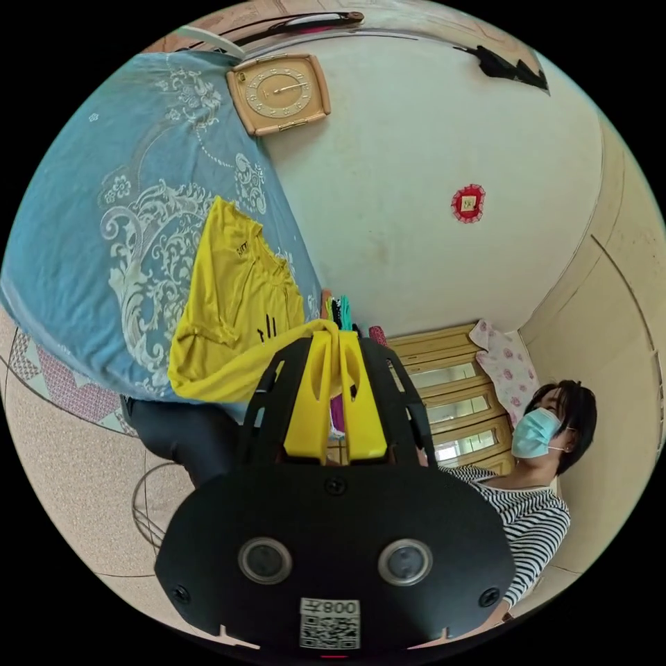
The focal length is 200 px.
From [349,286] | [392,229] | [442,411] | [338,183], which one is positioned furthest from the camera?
[442,411]

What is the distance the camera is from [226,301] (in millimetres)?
410

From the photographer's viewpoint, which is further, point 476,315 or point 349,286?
point 476,315

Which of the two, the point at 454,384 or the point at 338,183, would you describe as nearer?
the point at 338,183

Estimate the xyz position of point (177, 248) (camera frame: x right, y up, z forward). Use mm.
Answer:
(-326, 181, 294)

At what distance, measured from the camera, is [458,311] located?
2.160m

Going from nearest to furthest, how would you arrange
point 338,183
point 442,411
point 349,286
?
point 338,183 < point 349,286 < point 442,411

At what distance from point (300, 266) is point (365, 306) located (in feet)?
3.346

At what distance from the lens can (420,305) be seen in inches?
80.36

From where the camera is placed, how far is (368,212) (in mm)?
1150

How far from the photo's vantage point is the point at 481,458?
5.111ft

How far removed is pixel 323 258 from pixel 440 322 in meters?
1.778

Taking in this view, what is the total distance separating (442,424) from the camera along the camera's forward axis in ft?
6.280

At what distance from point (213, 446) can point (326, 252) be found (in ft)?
4.679

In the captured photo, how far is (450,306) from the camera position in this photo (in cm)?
206.3

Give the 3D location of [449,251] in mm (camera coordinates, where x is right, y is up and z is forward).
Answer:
(975, 733, 1405)

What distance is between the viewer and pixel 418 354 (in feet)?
7.693

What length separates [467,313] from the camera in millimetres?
2199

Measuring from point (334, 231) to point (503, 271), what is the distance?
1.796 m

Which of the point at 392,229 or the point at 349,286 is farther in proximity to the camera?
the point at 349,286

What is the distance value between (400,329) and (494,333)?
4.645 feet

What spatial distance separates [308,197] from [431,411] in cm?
240.7

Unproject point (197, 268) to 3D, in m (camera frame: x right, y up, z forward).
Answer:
(-0.277, 0.136, 0.316)
